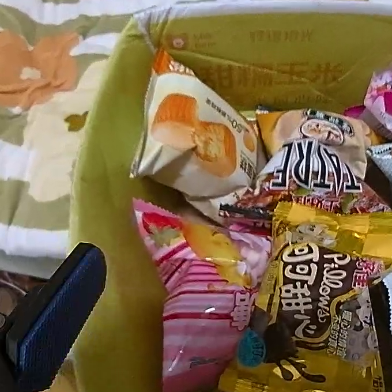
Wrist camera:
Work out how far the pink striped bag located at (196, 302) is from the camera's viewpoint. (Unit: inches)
7.1 inches
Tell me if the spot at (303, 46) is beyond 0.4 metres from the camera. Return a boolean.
False
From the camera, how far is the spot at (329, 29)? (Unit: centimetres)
20.8 centimetres
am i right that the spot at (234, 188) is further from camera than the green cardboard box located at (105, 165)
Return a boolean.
True
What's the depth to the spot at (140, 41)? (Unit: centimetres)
21.8 centimetres
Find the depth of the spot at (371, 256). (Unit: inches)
6.1 inches
